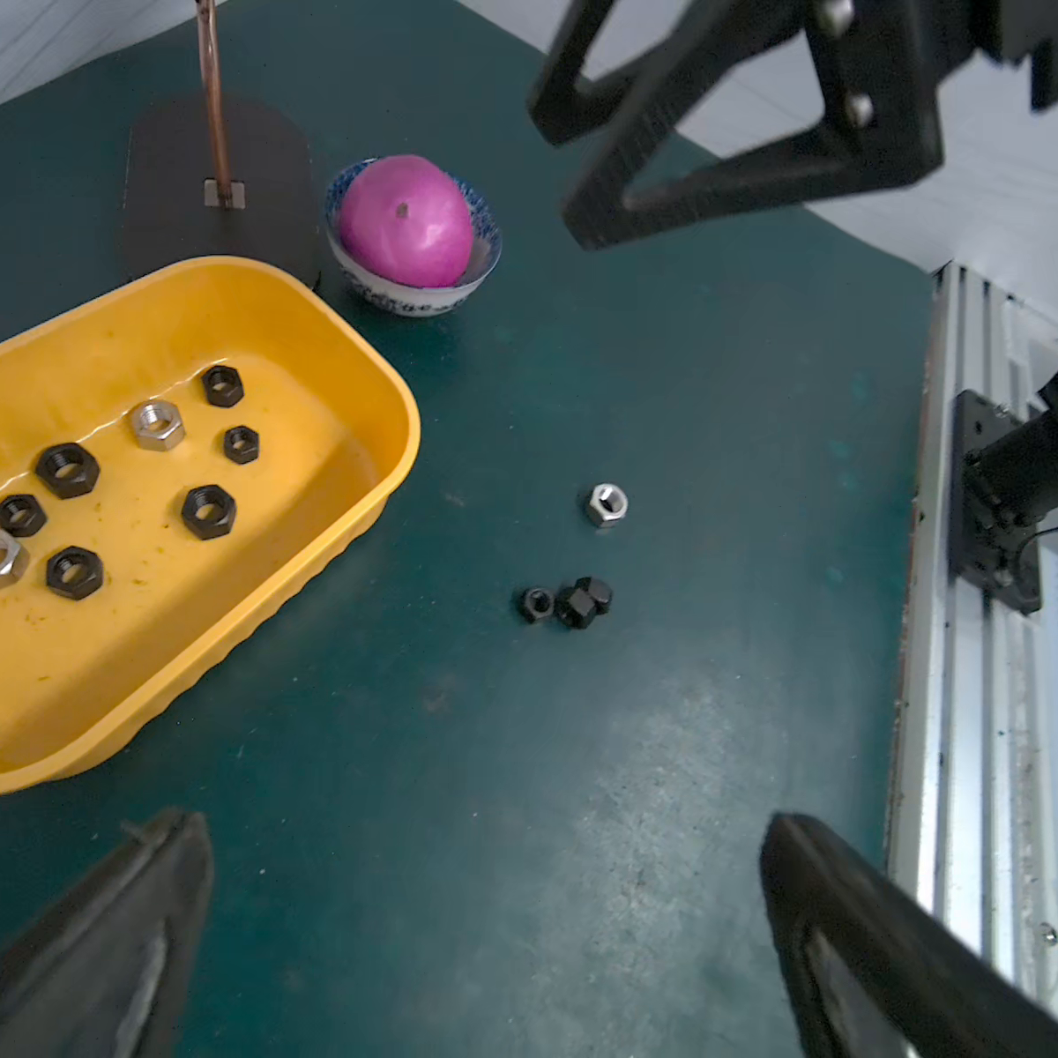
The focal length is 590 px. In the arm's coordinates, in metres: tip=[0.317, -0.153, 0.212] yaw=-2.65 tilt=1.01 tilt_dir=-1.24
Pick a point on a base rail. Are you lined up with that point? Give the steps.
Base rail: at (968, 733)
Going straight down, the gripper lands at: (378, 868)
Offset right in the image ≈ 0.367 m
Offset up in the image ≈ 0.069 m
Image right, in the arm's axes = (cos(yaw), sin(yaw)) = (cos(-2.65), sin(-2.65)) = (-0.882, -0.472)
Image up, in the arm's axes = (-sin(yaw), cos(yaw)) = (0.472, -0.882)
Move = offset right × image right + offset up × image up = 0.367 × (-0.882, -0.472) + 0.069 × (0.472, -0.882) = (-0.291, -0.234) m
New position = tip + move = (0.317, -0.153) + (-0.291, -0.234) = (0.026, -0.387) m
Distance to move = √((-0.291)² + (-0.234)²) = 0.373 m
Lined up (within 0.02 m)? 0.373 ≥ 0.02, so no
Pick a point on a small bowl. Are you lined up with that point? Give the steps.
Small bowl: at (415, 297)
Going straight down, the gripper lands at: (378, 868)
Offset right in the image ≈ -0.005 m, after correcting for the viewing angle (in raw pixels, the point is right of the landing spot)
Offset up in the image ≈ 0.284 m
Image right, in the arm's axes = (cos(yaw), sin(yaw)) = (cos(-2.65), sin(-2.65)) = (-0.882, -0.472)
Image up, in the arm's axes = (-sin(yaw), cos(yaw)) = (0.472, -0.882)
Move = offset right × image right + offset up × image up = -0.005 × (-0.882, -0.472) + 0.284 × (0.472, -0.882) = (0.138, -0.248) m
New position = tip + move = (0.317, -0.153) + (0.138, -0.248) = (0.455, -0.401) m
Distance to move = √(0.138² + (-0.248)²) = 0.284 m
Lined up (within 0.02 m)? 0.284 ≥ 0.02, so no
